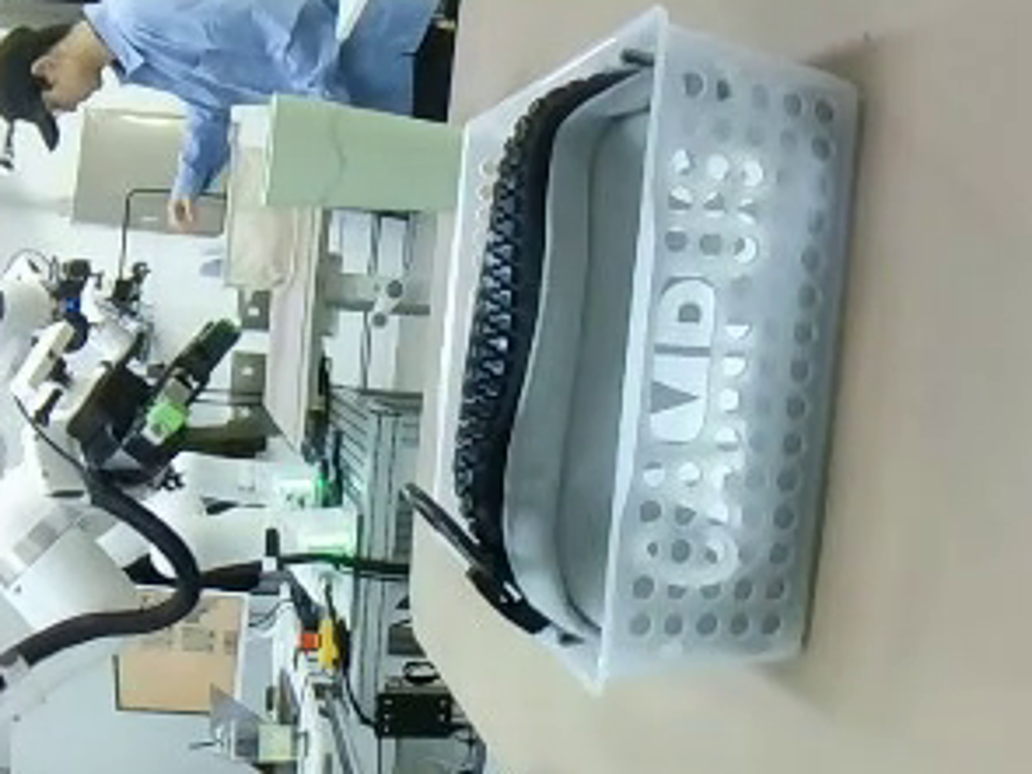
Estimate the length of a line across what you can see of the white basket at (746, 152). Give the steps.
Actual span ≈ 19.8 cm
Edge pixels: (606, 682), (671, 27)
Apparent span = √((671 - 606)² + (682 - 27)²) = 658 px
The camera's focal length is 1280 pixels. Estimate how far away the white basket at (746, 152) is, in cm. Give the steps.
Distance from the camera = focal length × actual span / apparent span = 1280 × 19.8 / 658 = 38.5 cm
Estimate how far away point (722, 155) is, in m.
0.38
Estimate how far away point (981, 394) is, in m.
0.35
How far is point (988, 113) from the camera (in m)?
0.34
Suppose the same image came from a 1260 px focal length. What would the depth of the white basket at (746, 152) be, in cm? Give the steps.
Distance from the camera = focal length × actual span / apparent span = 1260 × 19.8 / 658 = 37.9 cm
